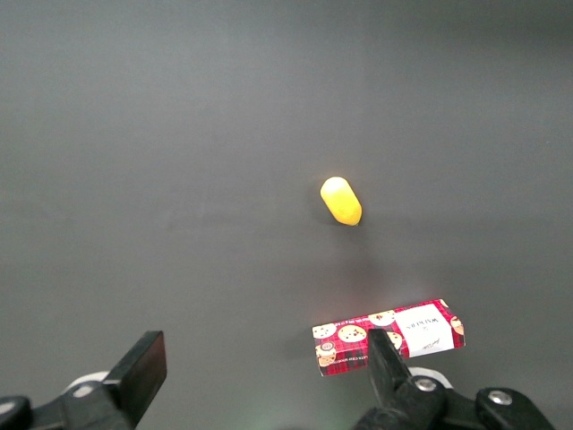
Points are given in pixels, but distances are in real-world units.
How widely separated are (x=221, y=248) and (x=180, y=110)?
0.774ft

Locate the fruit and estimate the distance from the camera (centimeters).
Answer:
[340, 202], 56.1 centimeters

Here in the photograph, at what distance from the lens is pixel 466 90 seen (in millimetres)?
545

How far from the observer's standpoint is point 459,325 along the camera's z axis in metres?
0.586

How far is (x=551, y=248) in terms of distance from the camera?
607 millimetres

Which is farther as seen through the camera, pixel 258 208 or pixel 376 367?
pixel 258 208

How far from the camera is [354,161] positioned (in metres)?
0.570

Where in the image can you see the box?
(393, 334)

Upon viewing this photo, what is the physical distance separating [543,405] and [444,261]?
390mm

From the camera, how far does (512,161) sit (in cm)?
57.3

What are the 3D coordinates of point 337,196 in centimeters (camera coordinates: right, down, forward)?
(7.7, -3.7, 55.8)

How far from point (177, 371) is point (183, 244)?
0.856 ft

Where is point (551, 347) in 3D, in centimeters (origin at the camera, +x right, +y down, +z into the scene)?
(49.3, 23.9, 64.8)

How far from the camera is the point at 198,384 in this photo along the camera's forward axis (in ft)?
2.183

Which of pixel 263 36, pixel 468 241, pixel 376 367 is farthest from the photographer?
pixel 468 241

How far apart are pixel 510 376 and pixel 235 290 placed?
559mm

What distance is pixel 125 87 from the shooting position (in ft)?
1.779

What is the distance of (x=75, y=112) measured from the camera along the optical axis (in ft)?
1.811

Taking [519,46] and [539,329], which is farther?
[539,329]
